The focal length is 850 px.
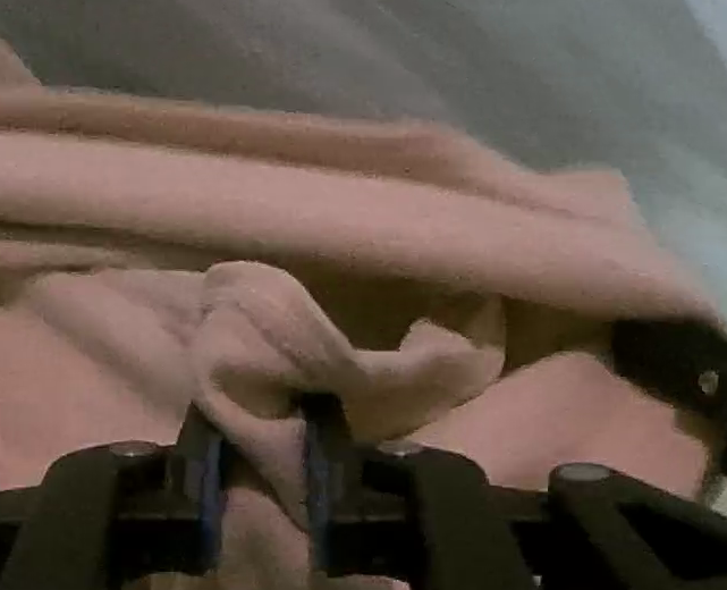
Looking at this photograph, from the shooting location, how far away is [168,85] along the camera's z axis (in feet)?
1.654

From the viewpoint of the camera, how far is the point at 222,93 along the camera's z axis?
1.634 ft

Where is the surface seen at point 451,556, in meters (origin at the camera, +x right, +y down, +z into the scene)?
(0.009, 0.026, 0.081)

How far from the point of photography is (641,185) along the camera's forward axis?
50.5 cm

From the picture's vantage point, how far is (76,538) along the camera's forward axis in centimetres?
8.0

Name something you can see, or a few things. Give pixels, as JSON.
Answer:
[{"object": "pink cloth", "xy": [62, 207]}]

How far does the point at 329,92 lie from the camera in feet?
1.593

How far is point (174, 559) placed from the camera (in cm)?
9.6

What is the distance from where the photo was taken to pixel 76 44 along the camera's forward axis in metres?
0.490

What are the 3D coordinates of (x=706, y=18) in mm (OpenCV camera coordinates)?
(184, -140, 404)

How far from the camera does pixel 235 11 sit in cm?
45.2
